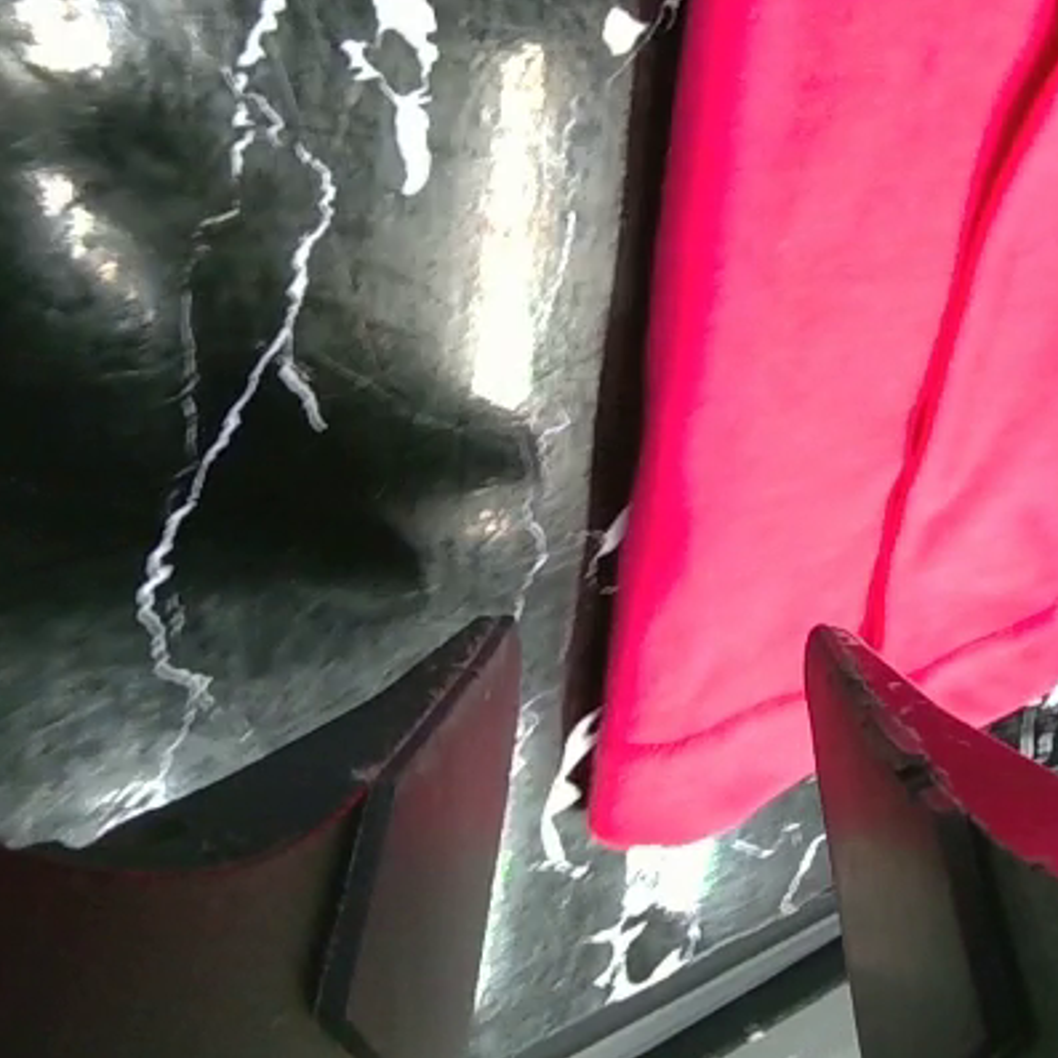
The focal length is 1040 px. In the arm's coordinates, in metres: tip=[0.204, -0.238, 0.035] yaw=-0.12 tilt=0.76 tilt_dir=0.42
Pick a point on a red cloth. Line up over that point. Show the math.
Red cloth: at (966, 230)
Where the gripper would land: (556, 574)
Gap right in the image ≈ 0.085 m
Gap up in the image ≈ 0.045 m
Image right, in the arm's axes = (cos(yaw), sin(yaw)) = (cos(-0.12), sin(-0.12)) = (0.993, -0.120)
Image up, in the arm's axes = (-sin(yaw), cos(yaw)) = (0.120, 0.993)
Move = gap right * image right + gap up * image up = 0.085 * (0.993, -0.120) + 0.045 * (0.120, 0.993) = (0.090, 0.034) m
Goal = tip + move = (0.204, -0.238) + (0.090, 0.034) = (0.294, -0.204) m
Length of the move = sqrt(0.090^2 + 0.034^2) = 0.096 m
Lined up to begin with (within 0.02 m)? 0.096 >= 0.02, so no
